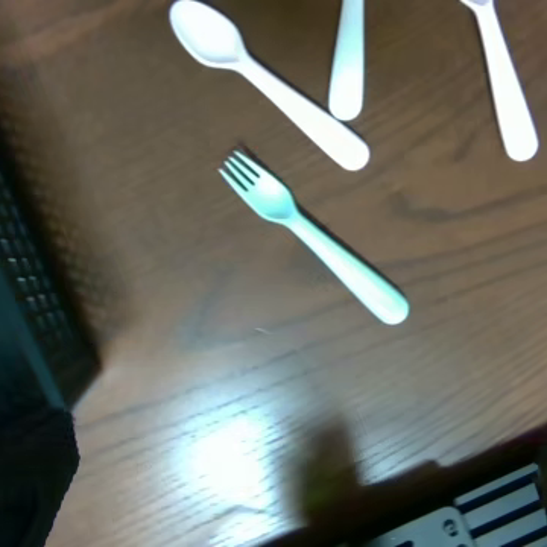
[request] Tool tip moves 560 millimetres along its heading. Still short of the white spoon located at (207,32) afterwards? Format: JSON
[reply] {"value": false}
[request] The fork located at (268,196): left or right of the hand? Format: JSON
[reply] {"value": "left"}
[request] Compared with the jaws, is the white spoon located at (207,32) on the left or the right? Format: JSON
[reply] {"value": "left"}
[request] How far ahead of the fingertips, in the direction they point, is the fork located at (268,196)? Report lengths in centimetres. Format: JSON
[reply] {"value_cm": 25.1}
